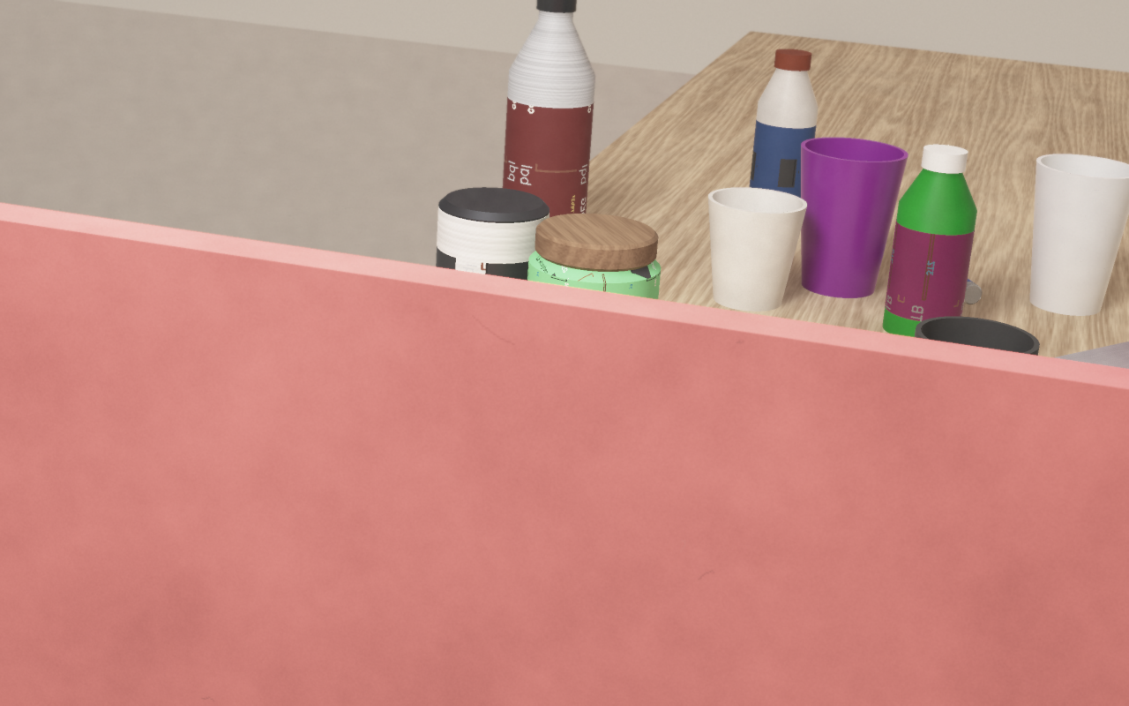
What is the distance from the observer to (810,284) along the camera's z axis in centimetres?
132.5

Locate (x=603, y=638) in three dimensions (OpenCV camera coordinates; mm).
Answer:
(14, 101, 623)

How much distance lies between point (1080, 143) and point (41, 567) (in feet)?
4.803

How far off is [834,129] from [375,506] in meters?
1.333

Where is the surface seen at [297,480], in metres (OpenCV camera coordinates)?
(-0.096, 0.046, 0.638)

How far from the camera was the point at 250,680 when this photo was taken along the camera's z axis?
0.671 meters

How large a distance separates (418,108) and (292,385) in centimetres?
436.0

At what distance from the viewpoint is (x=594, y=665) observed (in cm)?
62.8

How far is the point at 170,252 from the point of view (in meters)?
0.623

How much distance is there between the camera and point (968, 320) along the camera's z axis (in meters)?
1.020

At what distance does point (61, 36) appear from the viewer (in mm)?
5591

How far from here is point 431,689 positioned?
0.650 meters

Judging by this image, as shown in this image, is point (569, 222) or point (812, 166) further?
point (812, 166)

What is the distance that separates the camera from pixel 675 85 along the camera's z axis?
18.009 ft

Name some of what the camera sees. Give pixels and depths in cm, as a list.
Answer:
- bottle [931,244]: 120.7 cm

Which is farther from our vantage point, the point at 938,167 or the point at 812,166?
the point at 812,166

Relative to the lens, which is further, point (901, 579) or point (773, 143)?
point (773, 143)

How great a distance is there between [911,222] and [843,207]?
0.275 feet
